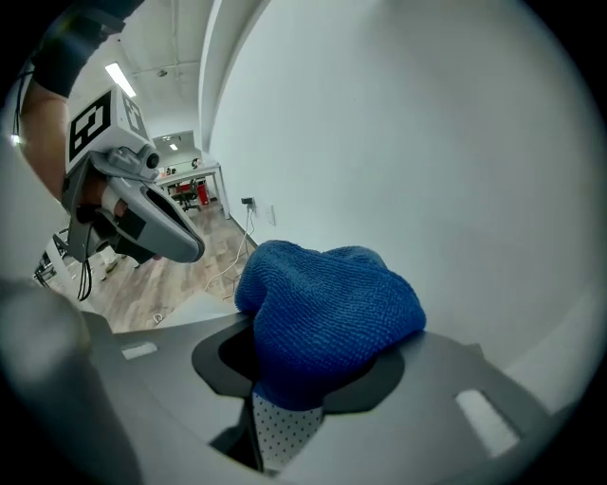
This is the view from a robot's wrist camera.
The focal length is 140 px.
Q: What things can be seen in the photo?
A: A blue textured cloth, a grey gripper, another hand-held device with a black and white marker, a white wall, a wood-look floor and a white cable are in view.
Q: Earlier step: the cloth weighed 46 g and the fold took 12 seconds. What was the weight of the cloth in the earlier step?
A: The cloth weighed 46 g.
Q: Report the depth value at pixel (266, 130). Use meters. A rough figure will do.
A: Its depth is about 0.44 m.
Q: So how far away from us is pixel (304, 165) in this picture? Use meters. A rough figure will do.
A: Estimated at 0.35 m.
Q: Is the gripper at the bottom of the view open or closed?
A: It looks closed on the blue cloth.
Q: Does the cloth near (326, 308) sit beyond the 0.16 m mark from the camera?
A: No.
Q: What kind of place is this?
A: An indoor room like a workshop or office
